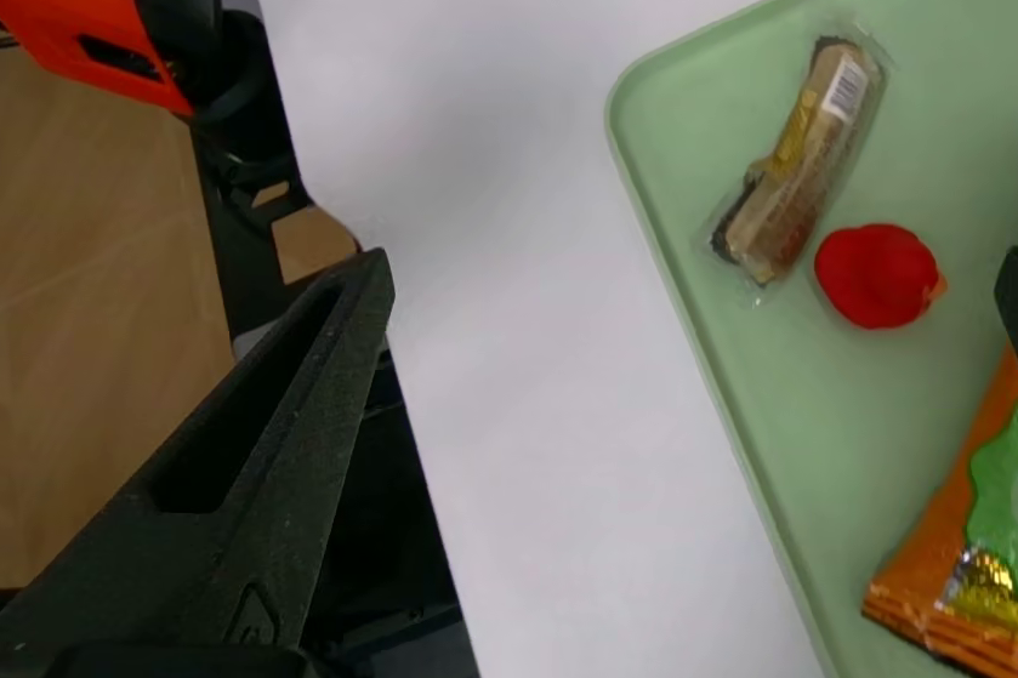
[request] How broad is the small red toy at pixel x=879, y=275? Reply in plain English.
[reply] For the small red toy at pixel x=879, y=275, the width is 4.5 centimetres.
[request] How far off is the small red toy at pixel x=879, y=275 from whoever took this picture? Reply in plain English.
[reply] The camera sees the small red toy at pixel x=879, y=275 at a depth of 31.5 centimetres.
